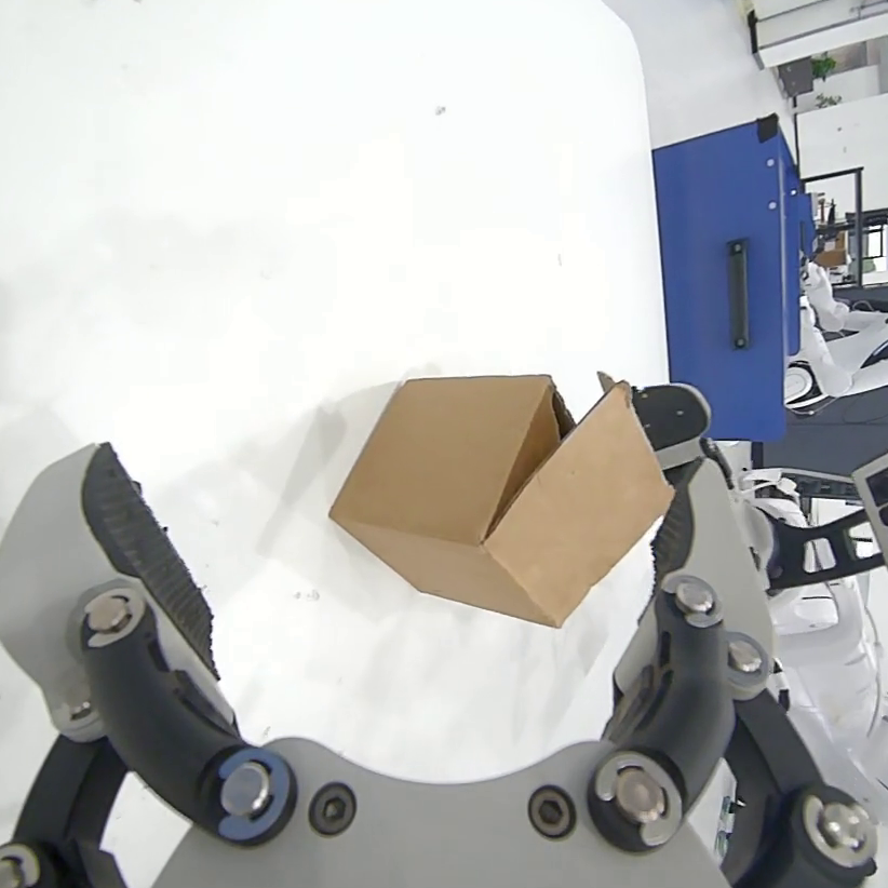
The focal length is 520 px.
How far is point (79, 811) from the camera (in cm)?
6.8
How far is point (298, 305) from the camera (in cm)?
20.7
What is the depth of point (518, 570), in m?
0.184
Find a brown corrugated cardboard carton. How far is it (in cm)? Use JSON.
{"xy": [474, 486], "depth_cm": 18.6}
